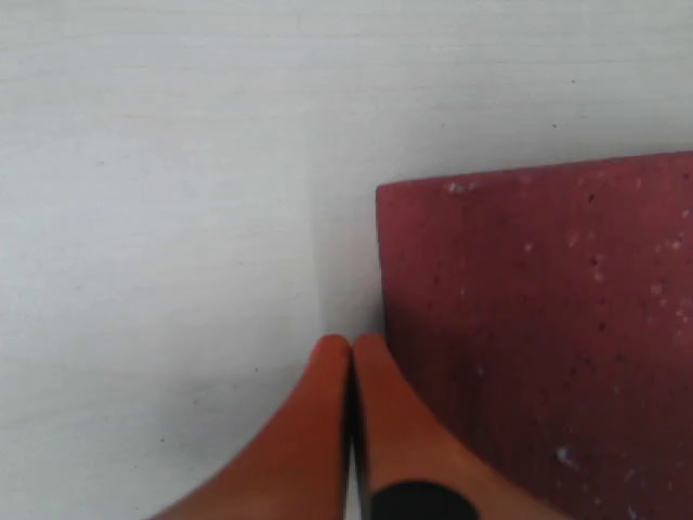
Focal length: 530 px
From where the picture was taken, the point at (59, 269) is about 13cm away.
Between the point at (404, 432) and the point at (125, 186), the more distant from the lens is the point at (125, 186).
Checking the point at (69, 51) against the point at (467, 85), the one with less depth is the point at (69, 51).
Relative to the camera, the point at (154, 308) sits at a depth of 14cm.
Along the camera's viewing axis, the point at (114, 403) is 14cm out.
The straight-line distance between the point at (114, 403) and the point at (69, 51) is 9cm.
